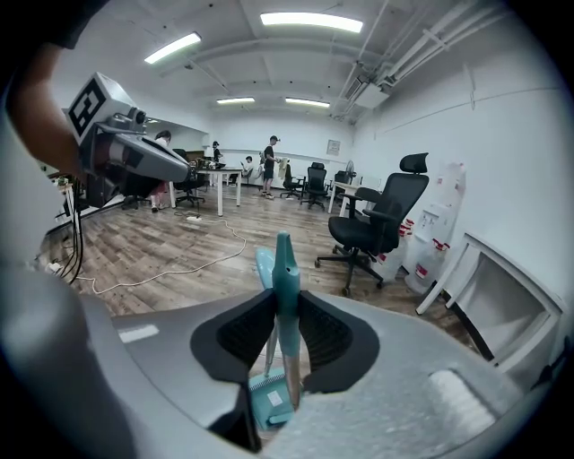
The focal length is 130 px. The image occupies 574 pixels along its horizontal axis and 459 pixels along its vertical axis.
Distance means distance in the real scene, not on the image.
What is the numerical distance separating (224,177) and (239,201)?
114.91 inches

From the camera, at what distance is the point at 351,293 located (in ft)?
3.175

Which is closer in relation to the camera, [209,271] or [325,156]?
[209,271]

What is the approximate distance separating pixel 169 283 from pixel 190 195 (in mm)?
2160

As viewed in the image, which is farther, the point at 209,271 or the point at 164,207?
the point at 164,207

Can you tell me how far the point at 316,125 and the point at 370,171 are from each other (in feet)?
8.921

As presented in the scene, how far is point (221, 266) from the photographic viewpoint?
42.89 inches

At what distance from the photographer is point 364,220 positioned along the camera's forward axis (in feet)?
4.916

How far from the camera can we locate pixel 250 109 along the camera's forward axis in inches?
159.56

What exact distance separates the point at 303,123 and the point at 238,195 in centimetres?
371.8

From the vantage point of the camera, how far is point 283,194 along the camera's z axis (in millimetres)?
4396

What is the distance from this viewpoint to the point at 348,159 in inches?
175.27

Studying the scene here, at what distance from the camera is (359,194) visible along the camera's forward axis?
65.74 inches

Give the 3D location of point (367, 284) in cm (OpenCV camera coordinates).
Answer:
(74.2, 53.8, 107.4)

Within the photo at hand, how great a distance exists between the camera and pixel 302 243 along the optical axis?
165.8 cm

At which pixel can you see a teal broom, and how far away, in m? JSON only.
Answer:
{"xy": [282, 255], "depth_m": 0.098}

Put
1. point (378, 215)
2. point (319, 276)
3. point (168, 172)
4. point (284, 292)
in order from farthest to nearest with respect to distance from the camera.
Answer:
point (319, 276) → point (378, 215) → point (168, 172) → point (284, 292)

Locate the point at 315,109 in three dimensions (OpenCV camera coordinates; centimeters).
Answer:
(98.3, -391.0, 368.4)
